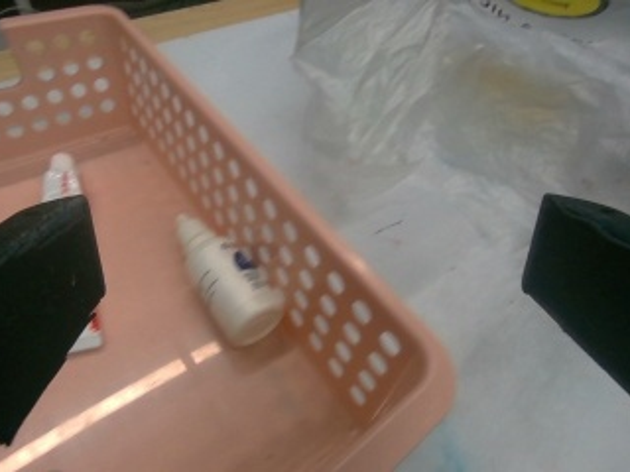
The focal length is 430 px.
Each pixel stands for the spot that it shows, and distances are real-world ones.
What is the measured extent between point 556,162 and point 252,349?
0.277 m

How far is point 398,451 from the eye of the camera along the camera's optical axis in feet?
0.376

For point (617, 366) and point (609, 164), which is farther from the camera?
point (609, 164)

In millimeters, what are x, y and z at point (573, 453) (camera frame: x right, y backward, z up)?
(119, -202, -100)

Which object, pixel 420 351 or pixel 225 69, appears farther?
pixel 225 69

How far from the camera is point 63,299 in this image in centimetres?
6.9

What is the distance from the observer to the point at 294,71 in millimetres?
387

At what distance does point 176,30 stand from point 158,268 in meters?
0.321

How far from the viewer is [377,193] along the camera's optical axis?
0.973ft

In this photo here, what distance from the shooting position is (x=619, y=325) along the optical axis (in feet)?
0.231

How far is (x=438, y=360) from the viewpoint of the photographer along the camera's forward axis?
133 millimetres

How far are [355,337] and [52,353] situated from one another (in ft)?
0.391

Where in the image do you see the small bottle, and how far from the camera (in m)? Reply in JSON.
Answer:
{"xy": [227, 286], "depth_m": 0.200}

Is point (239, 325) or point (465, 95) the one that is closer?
point (239, 325)

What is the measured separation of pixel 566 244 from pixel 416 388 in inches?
2.67

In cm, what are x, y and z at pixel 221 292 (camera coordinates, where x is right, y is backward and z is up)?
(-4.5, -20.0, -2.7)

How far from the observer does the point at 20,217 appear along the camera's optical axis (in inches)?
2.73

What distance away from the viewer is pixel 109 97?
28.8 centimetres
